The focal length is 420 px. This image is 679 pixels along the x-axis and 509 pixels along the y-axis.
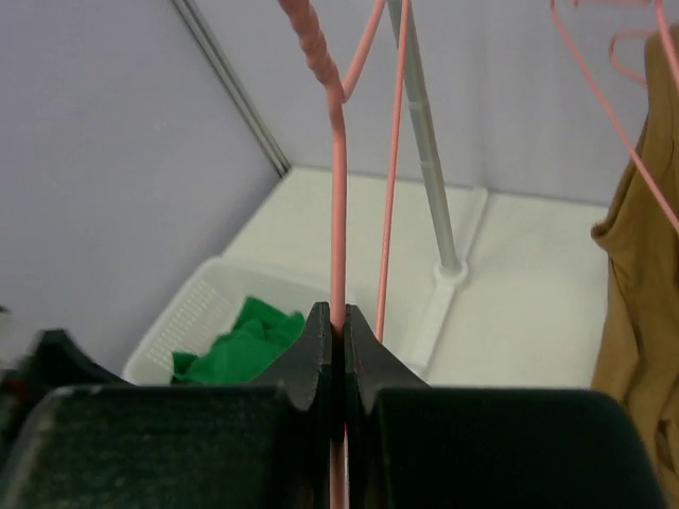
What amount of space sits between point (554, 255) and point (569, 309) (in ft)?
0.326

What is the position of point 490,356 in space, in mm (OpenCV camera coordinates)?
(207, 138, 583)

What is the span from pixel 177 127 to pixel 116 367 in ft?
1.680

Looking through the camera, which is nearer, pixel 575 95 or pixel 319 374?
pixel 319 374

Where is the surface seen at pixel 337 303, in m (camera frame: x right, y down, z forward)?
(-0.002, 0.014, 0.130)

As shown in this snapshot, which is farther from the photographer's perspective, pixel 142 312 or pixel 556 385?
pixel 142 312

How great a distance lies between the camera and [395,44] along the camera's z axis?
62.6cm

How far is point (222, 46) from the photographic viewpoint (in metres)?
0.830

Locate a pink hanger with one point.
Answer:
[337, 212]

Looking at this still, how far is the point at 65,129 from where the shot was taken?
0.681 meters

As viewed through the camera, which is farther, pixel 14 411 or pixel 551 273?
pixel 551 273

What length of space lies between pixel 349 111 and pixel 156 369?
586 mm

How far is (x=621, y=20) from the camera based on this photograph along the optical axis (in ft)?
1.492

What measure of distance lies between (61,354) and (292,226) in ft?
2.054

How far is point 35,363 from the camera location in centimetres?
29.6

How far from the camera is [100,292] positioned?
2.606ft

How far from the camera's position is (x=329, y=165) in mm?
982

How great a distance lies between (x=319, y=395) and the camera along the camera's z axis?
0.239 ft
